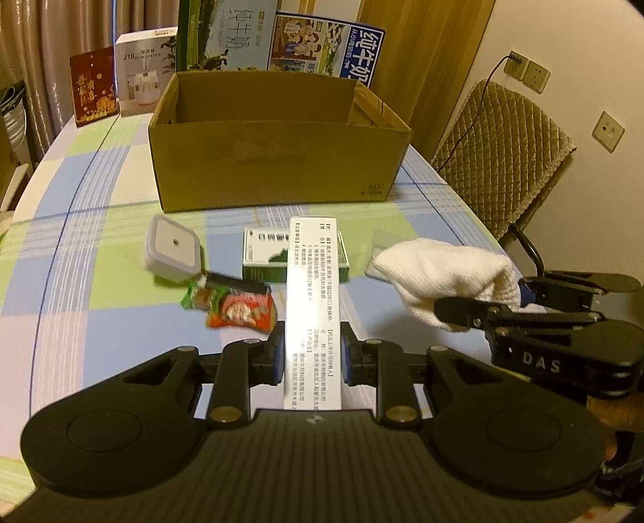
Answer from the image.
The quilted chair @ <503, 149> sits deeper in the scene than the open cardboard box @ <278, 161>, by 414 mm.
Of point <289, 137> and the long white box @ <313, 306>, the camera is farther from point <289, 137>.
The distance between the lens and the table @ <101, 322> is 248 mm.
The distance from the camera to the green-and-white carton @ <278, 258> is 313 mm.
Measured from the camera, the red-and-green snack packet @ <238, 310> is 279 mm away.
